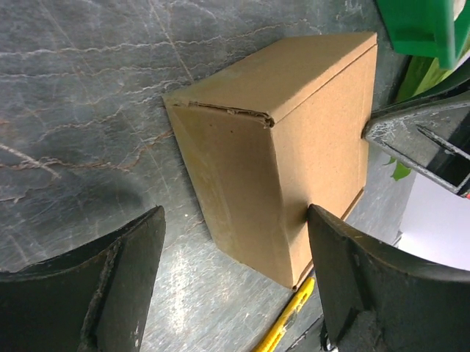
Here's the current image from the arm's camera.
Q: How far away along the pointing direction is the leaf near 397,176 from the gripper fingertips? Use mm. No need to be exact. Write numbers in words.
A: One hundred fifty-four millimetres
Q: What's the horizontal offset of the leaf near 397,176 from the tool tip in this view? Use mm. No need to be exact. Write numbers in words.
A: Right: two hundred five millimetres
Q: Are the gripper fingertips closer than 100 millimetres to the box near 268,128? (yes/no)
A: Yes
